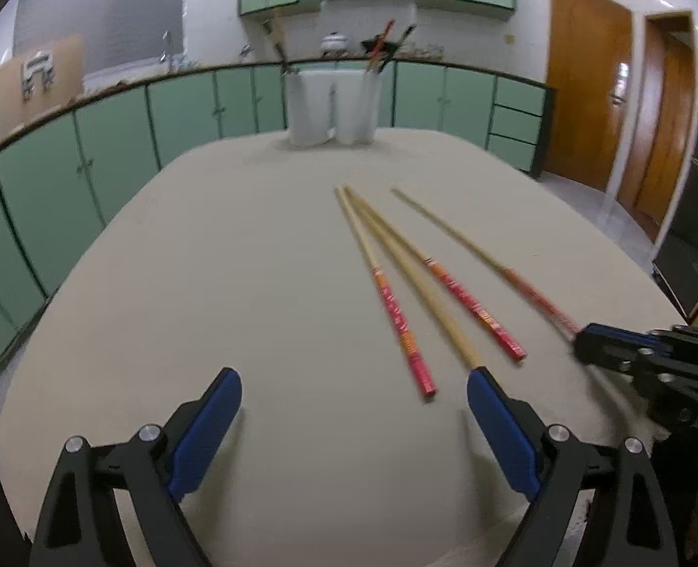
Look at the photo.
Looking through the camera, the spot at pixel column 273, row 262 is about 20.2 cm away.
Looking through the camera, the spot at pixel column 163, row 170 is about 40.9 cm away.
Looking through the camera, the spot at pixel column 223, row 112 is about 159.8 cm away.
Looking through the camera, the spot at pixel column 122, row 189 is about 112.3 cm away.
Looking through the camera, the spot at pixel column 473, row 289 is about 18.1 cm away.
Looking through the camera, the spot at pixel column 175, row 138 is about 133.8 cm away.
